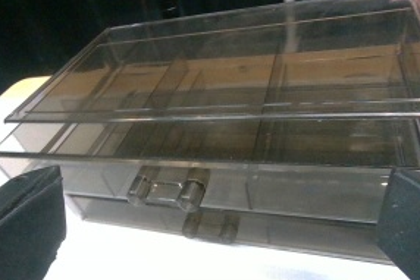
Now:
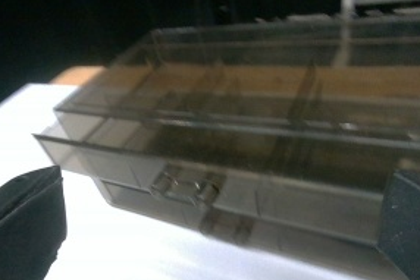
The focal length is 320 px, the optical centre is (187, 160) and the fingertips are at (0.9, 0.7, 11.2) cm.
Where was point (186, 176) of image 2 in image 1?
[166, 176]
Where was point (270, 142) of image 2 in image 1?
[250, 131]
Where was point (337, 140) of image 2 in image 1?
[319, 119]
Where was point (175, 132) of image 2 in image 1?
[144, 133]
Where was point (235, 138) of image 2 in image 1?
[209, 133]
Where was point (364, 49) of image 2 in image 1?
[326, 30]
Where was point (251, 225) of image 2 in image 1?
[237, 221]
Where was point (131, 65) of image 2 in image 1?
[86, 66]
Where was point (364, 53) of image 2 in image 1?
[327, 34]
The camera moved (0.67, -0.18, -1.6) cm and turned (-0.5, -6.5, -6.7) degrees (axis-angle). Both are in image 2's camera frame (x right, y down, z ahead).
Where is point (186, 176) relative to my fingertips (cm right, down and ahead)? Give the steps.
In image 1: (166, 176)
Lens distortion: small
Without the rotation = (166, 176) rotated by (0.5, 6.5, 6.7) degrees = (201, 173)
Parallax in x = 201 - 186 = 15 px
Pixels from centre = 201 - 187 = 14 px
Depth = (focal length * move right - pixels from centre * move ahead) / parallax = (320 * 0.67 - 14 * (-1.6)) / 15 = (214.4 - (-22.4)) / 15 = 236.8 / 15 = 15.8 cm
Right of the camera = (x - centre x) * depth / focal length = (186 - 187) * 15.8 / 320 = 0.0 cm
Down from the camera = (y - centre y) * depth / focal length = (176 - 160) * 15.8 / 320 = 0.8 cm
From the fingertips = (right, down, depth) - fingertips = (0.0, 0.8, 15.8) - (0.9, 0.7, 11.2) = (-0.9, 0.1, 4.6) cm
Between the fingers? no
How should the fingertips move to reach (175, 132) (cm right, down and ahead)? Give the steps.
In image 1: (144, 133)
Lens distortion: small
Without the rotation = (144, 133) rotated by (0.5, 6.5, 6.7) degrees = (184, 128)
Parallax in x = 184 - 175 = 9 px, too small to triangulate
Depth by eye ≈ 18.1 cm
Right of the camera = (x - centre x) * depth / focal length = (175 - 187) * 18.1 / 320 = -0.7 cm
Down from the camera = (y - centre y) * depth / focal length = (132 - 160) * 18.1 / 320 = -1.6 cm
From the fingertips = (right, down, depth) - fingertips = (-0.7, -1.6, 18.1) - (0.9, 0.7, 11.2) = (-1.6, -2.3, 6.9) cm
Between the fingers? no
